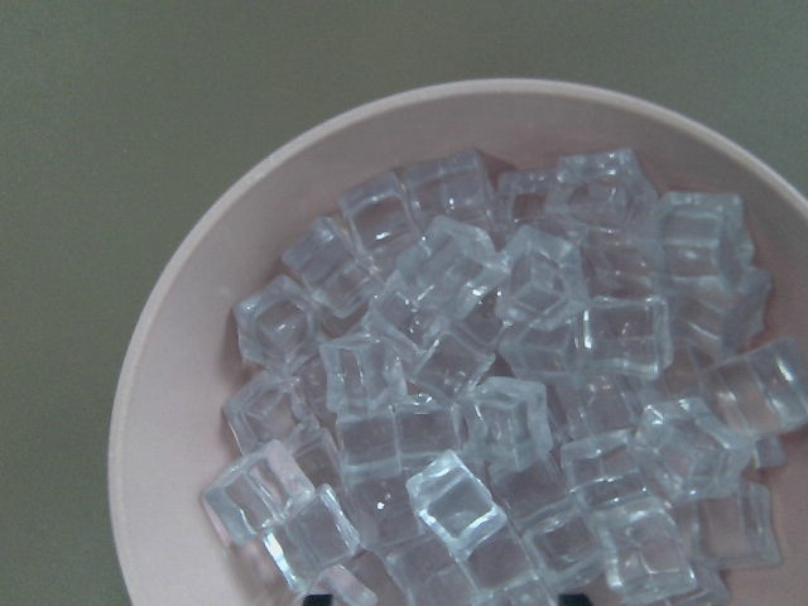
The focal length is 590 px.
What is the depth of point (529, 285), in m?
0.18
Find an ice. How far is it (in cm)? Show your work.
Position in the image: (265, 482)
Edge pixels: (213, 523), (296, 463)
Size in pixels = √((296 − 213)² + (523 − 463)²) = 102 px
Physical size ≈ 3.1 cm
Depth = focal length × physical size / size in pixels = 590 × 3.1 / 102 = 17.9 cm
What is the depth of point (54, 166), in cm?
25.4
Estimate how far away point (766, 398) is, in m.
0.17
